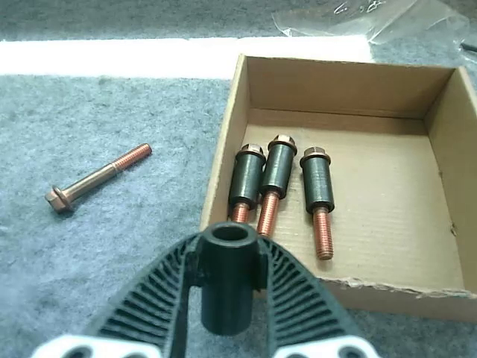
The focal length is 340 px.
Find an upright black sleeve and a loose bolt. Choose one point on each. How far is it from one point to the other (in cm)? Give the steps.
Upright black sleeve: at (226, 283), depth ≈ 11.4 cm
Loose bolt: at (97, 180), depth ≈ 22.9 cm
Difference across the image ≈ 10.1 cm
Depth difference = 22.9 − 11.4 = 11.5 cm
Distance = √(difference across the image² + depth difference²) = √(10.1² + 11.5²) = 15.3 cm
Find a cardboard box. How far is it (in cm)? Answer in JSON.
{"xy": [223, 149], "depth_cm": 18.6}
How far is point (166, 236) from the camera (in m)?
0.211
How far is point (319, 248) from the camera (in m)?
0.195
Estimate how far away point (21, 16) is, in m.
0.365
